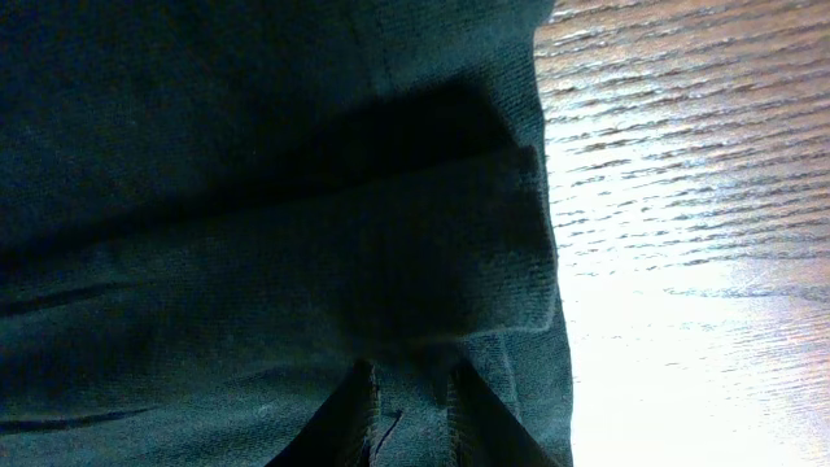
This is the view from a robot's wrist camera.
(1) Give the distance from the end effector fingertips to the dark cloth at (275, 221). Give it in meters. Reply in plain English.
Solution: The gap from the gripper tips to the dark cloth at (275, 221) is around 0.048 m.
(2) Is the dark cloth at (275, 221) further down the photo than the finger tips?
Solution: No.
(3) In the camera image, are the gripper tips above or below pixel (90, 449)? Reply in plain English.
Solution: The gripper tips appear above pixel (90, 449) in the camera image.
